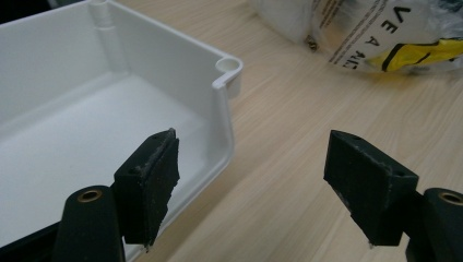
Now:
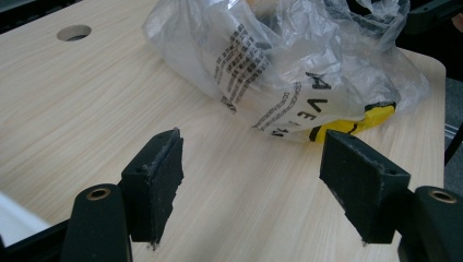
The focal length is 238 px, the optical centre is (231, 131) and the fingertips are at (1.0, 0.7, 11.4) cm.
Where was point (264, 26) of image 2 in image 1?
out of view
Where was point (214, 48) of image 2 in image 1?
out of view
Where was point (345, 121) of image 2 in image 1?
[417, 48]
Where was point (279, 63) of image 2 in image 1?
out of view
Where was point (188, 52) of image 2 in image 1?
[283, 1]
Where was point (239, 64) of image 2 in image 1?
out of view
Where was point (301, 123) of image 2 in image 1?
[381, 41]
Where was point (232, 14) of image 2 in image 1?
out of view
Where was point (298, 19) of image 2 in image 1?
out of view
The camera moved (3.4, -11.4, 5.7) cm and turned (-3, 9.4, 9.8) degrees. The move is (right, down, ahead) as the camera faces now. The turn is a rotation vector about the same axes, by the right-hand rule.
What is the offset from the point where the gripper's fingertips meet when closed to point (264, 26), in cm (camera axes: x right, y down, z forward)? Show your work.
In image 1: out of view, so can't triangulate
Estimated depth ≈ 17.7 cm
Right of the camera = (x - centre x) * depth / focal length = (264 - 231) * 17.7 / 238 = 2.5 cm
Down from the camera = (y - centre y) * depth / focal length = (26 - 131) * 17.7 / 238 = -7.8 cm
Offset = (right, down, depth) - fingertips = (2.5, -7.8, 17.7) - (1.0, 0.7, 11.4) = (1.5, -8.5, 6.3) cm
Between the fingers? no
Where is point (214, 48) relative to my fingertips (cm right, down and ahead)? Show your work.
In image 1: out of view, so can't triangulate
Estimated depth ≈ 19.5 cm
Right of the camera = (x - centre x) * depth / focal length = (214 - 231) * 19.5 / 238 = -1.4 cm
Down from the camera = (y - centre y) * depth / focal length = (48 - 131) * 19.5 / 238 = -6.8 cm
Offset = (right, down, depth) - fingertips = (-1.4, -6.8, 19.5) - (1.0, 0.7, 11.4) = (-2.4, -7.5, 8.1) cm
Between the fingers? no
